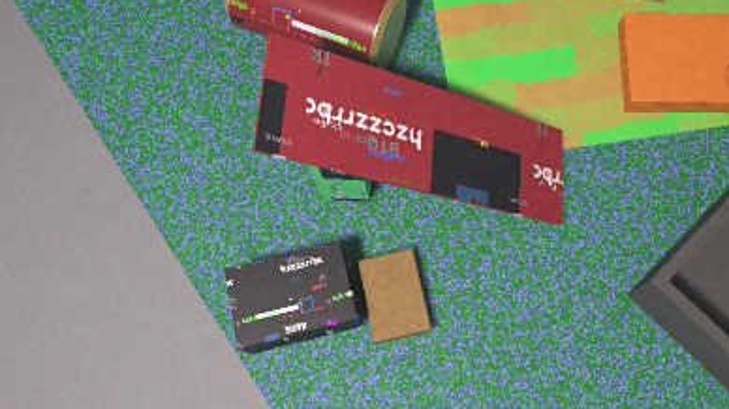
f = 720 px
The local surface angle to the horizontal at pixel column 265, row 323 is 0 degrees.
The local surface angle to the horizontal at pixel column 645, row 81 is 0 degrees.
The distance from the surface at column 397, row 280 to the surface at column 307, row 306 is 7 centimeters.
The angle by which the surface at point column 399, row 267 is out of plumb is 90 degrees.
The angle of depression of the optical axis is 73 degrees.
